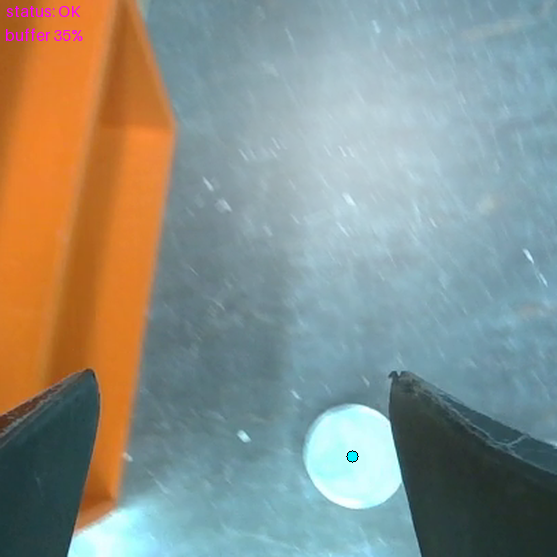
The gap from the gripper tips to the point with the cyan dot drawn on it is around 240 mm.
